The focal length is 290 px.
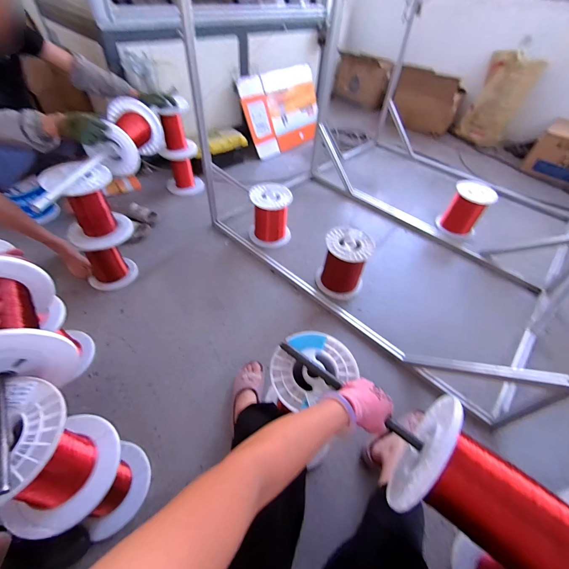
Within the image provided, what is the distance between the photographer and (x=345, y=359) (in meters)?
0.579

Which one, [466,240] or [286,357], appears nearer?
[286,357]

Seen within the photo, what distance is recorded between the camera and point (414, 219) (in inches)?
65.63

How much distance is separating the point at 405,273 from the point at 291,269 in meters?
0.566

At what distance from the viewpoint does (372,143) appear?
7.210ft

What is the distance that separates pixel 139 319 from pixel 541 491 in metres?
1.175

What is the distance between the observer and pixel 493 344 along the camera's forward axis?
111.4cm

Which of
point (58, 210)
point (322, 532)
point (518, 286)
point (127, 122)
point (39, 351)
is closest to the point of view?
point (39, 351)

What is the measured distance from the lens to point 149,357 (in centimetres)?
102.0

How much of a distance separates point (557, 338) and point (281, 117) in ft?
6.646

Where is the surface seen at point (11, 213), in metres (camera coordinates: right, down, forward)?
(-0.953, -0.247, 0.995)

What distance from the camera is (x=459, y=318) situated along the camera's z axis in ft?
3.939

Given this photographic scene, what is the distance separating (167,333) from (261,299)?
385 millimetres

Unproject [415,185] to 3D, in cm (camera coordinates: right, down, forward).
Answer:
(81.3, -61.7, 177.7)

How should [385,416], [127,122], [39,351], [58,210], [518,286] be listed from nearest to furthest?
[385,416] < [39,351] < [127,122] < [518,286] < [58,210]

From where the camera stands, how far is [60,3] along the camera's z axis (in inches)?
58.01

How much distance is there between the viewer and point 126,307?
1135 mm

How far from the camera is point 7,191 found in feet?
4.033

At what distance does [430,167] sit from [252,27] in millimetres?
1388

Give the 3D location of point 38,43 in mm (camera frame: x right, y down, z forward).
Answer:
(-938, -917, 1088)

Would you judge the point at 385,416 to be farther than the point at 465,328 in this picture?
No

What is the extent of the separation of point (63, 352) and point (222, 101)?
178.2cm
